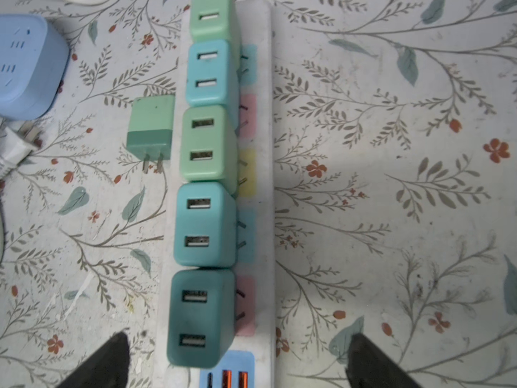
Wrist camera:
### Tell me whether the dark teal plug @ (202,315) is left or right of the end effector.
Left

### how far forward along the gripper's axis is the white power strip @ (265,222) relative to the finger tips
7.2 centimetres

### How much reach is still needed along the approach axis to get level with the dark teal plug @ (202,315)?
1.6 centimetres

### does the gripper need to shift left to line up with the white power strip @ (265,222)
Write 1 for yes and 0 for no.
0

